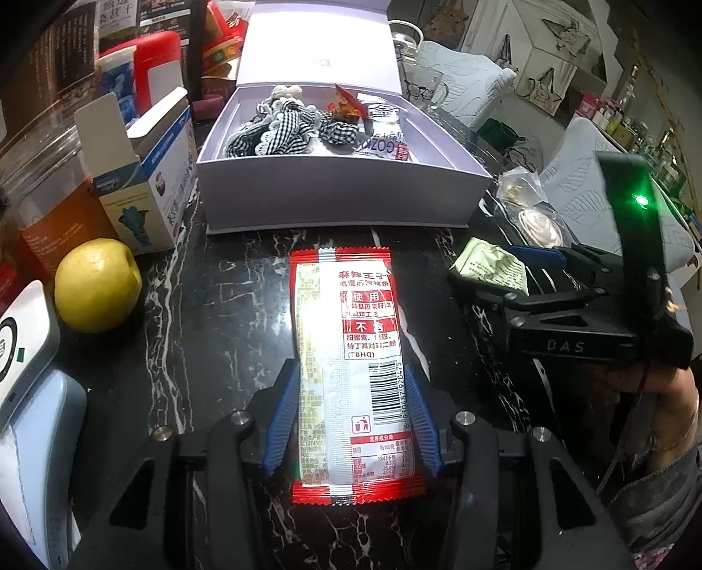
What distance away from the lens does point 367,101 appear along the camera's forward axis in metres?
0.268

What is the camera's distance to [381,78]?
0.285 metres

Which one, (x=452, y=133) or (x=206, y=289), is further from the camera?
(x=452, y=133)

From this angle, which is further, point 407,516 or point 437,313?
point 437,313

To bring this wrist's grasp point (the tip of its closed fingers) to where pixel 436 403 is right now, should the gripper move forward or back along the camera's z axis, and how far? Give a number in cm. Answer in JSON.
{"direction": "back", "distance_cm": 4.3}

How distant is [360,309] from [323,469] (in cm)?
8.0

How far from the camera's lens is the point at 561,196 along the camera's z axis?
0.478 meters

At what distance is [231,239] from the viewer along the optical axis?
0.175 m

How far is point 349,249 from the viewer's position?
16.1 centimetres

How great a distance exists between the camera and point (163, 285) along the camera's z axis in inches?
5.68

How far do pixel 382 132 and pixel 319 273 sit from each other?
0.193m

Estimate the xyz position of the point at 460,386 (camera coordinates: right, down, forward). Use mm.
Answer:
(66, 54, 144)

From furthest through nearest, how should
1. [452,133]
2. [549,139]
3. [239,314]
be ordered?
[549,139], [452,133], [239,314]

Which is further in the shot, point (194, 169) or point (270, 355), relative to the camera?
point (194, 169)

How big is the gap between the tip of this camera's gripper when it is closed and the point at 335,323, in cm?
2.3

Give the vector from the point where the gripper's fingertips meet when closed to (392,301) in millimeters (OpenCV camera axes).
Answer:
(23, -32, 11)

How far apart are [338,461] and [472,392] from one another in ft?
0.301

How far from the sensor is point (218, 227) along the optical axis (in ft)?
0.563

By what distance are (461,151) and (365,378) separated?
22.6cm

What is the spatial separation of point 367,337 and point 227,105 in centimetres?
25.2

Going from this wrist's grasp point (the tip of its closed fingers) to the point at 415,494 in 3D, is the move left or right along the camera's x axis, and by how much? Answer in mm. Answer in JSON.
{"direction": "right", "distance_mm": 29}

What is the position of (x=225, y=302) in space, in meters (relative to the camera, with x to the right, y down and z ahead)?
(-0.073, 0.004, 0.148)

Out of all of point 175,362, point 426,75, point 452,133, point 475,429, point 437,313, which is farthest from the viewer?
point 452,133

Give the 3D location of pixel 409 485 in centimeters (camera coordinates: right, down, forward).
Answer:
(2.6, 8.3, 9.5)

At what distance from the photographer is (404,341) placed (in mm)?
155

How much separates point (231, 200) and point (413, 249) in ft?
0.451

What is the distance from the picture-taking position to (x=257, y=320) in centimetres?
14.5
